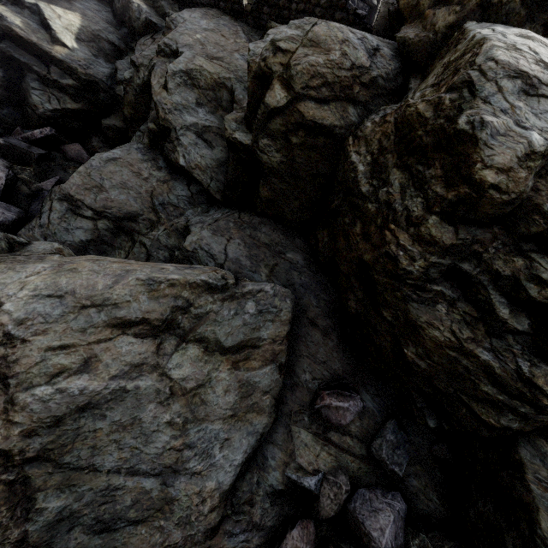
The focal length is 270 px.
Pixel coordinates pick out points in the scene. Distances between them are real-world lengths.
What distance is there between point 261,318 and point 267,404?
109cm

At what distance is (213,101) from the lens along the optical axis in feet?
21.2

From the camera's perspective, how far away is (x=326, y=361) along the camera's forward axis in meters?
4.14

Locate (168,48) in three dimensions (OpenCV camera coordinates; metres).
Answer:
(-2.75, -5.87, 7.12)

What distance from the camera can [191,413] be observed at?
118 inches

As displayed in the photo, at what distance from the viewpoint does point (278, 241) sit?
5.00 meters

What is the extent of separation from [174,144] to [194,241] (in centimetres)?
279

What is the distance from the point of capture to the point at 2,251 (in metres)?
3.09

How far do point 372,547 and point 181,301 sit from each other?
3.54m

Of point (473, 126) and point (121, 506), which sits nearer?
point (473, 126)

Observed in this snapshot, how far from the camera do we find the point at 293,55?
4.14 m

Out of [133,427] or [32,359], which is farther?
[133,427]

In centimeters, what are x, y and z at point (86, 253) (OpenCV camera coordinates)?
(-390, -42, 571)

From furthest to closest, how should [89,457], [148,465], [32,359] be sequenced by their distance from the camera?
[148,465]
[89,457]
[32,359]

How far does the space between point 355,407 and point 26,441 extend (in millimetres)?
3593

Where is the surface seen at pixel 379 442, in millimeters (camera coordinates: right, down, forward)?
(1385, 2204, 3590)

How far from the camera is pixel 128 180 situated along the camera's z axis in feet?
20.1

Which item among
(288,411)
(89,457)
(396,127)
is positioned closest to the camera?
(89,457)

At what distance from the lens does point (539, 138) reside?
7.89ft

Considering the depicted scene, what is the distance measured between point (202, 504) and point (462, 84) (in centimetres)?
503

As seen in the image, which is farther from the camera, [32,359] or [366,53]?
[366,53]

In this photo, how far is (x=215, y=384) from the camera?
3164mm

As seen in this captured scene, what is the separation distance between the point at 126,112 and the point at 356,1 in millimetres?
14811
